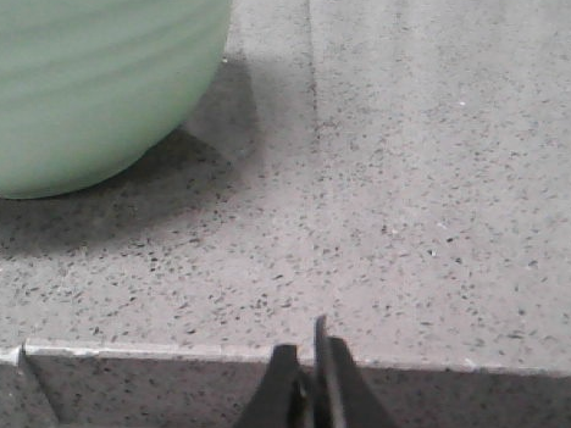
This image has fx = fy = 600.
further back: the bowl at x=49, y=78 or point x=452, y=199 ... point x=452, y=199
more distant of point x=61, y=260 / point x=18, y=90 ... point x=61, y=260
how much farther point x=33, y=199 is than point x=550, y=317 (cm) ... 8.0
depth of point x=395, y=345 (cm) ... 17.5
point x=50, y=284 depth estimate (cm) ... 21.1
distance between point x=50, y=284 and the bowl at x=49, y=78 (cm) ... 7.1
